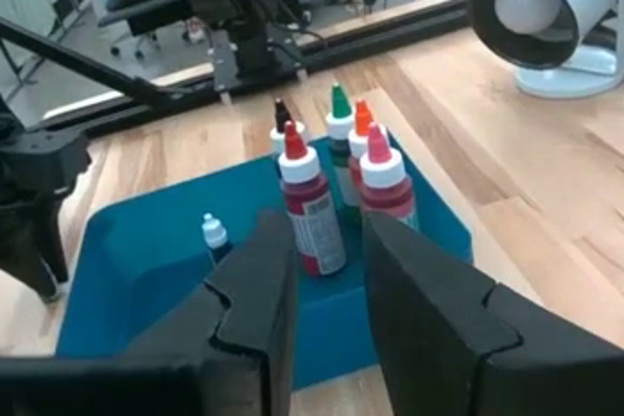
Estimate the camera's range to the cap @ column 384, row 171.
36.6 centimeters
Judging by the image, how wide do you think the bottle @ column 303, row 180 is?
3.1 centimeters
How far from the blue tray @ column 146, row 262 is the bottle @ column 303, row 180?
18.2 centimeters
